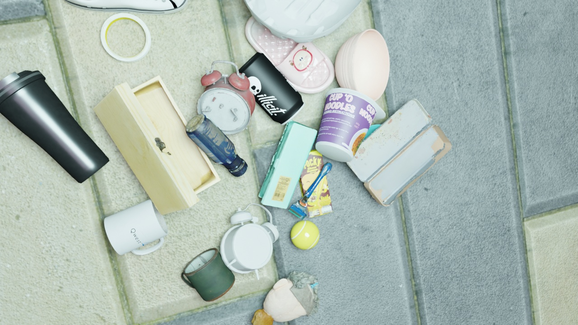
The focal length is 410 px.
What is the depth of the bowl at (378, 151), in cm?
95.6
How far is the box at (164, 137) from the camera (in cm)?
81.7
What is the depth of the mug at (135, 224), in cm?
85.4
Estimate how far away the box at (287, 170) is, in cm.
88.0
